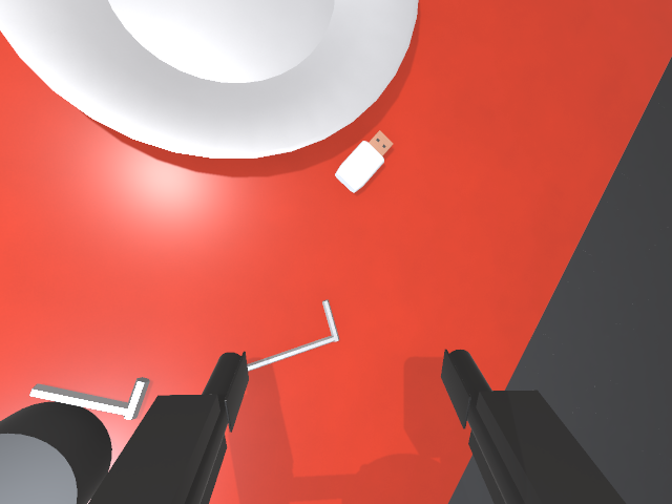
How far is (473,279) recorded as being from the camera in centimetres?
21.3

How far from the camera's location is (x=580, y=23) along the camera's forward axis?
0.777ft

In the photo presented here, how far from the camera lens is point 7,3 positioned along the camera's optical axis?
14.9cm

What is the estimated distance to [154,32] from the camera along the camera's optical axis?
174 mm

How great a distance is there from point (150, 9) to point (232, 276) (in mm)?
152

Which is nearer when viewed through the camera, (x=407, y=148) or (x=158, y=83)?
(x=158, y=83)

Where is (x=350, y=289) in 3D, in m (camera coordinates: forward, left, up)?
(0.196, -0.009, -0.023)

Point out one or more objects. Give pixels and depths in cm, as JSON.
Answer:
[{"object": "cap", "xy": [53, 455], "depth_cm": 13.6}, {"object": "plug", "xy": [363, 162], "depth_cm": 19.1}, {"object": "hex key", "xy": [303, 347], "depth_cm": 18.6}]

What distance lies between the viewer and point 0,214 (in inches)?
6.33

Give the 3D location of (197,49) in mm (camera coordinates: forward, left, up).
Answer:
(178, 77, 113)

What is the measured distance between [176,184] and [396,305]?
0.148 metres

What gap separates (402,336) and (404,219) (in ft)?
0.244

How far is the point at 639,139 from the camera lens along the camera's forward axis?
1.366 m

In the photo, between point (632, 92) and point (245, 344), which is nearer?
point (245, 344)

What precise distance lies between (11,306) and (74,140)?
0.297 feet

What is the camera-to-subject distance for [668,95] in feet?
4.611

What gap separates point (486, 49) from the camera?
0.722 feet

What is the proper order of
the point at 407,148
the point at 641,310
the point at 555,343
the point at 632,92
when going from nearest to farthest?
the point at 407,148
the point at 632,92
the point at 555,343
the point at 641,310
